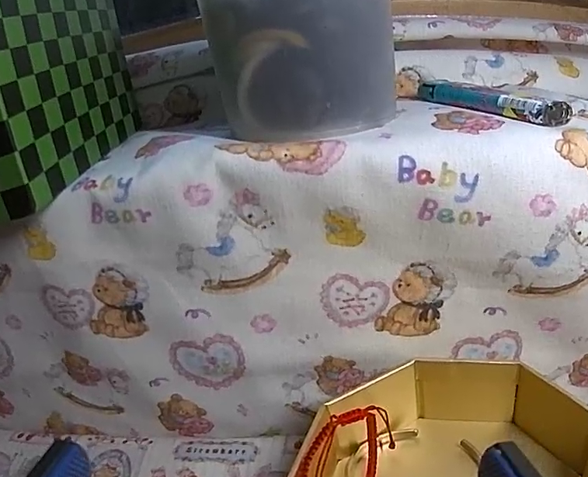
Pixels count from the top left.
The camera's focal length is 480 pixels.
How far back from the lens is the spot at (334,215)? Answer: 18.0 cm
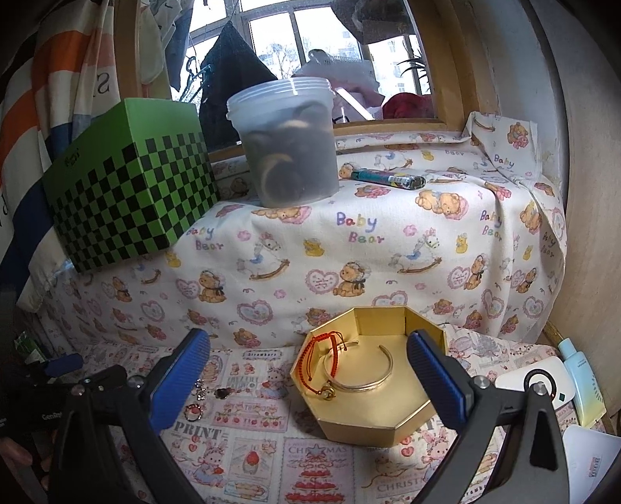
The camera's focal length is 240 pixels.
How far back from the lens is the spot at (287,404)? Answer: 18.0 cm
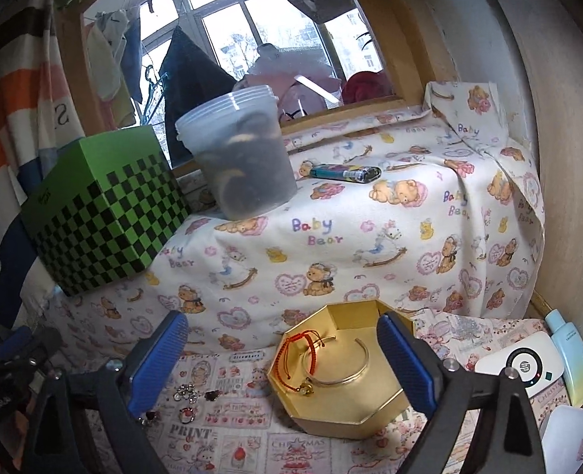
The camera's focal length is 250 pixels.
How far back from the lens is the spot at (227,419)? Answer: 17.7 cm
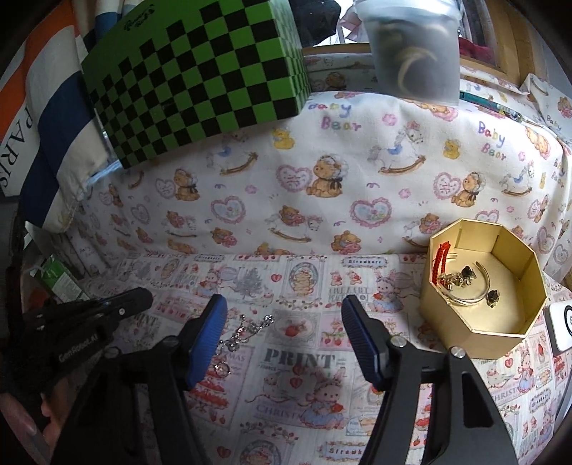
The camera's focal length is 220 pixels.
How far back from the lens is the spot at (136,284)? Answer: 24.8 cm
